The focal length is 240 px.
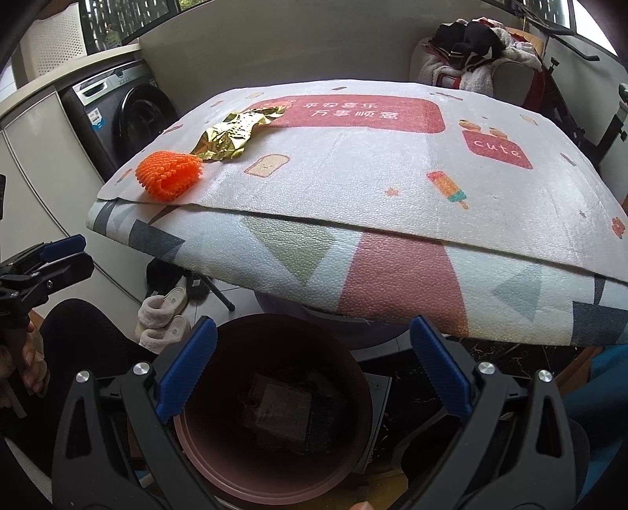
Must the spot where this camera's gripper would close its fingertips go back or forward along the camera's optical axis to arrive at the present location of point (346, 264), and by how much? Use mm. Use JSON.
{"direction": "forward", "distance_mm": 29}

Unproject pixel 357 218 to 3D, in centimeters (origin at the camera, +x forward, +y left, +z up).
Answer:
(17.8, -3.2, 2.5)

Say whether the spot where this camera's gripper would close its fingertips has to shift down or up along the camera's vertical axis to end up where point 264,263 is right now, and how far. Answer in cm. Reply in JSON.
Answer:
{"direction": "up", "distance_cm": 2.8}

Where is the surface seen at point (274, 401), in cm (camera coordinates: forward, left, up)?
(34.7, 6.7, -25.5)

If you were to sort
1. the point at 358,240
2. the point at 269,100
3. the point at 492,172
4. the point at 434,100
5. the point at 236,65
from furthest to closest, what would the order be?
the point at 236,65
the point at 269,100
the point at 434,100
the point at 492,172
the point at 358,240

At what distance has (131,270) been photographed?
709mm

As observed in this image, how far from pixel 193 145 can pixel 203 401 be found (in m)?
0.42

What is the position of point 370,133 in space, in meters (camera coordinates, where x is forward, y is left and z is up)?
(0.267, -0.069, 0.145)

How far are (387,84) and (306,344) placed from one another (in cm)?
55.6

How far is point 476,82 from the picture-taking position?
580 millimetres

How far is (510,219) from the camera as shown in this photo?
15.1 cm

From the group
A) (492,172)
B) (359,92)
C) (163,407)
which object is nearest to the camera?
(163,407)

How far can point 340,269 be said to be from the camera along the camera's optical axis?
158 millimetres

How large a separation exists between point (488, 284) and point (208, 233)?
0.23 metres

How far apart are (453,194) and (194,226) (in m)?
0.24

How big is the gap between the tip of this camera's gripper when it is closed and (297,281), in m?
0.04

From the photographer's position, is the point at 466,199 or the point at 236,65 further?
the point at 236,65

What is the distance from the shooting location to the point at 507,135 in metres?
0.24

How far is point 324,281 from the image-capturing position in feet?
0.51

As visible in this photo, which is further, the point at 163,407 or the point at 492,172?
the point at 492,172

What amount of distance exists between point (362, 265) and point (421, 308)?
48 mm

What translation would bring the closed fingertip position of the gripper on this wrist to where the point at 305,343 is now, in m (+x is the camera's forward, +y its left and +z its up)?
(0.198, 0.014, -0.095)

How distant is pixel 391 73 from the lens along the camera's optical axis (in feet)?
3.29

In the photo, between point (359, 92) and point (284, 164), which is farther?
point (359, 92)

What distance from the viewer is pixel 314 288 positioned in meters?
0.16

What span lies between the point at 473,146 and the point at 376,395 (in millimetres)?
495

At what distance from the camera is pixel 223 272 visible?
0.596ft
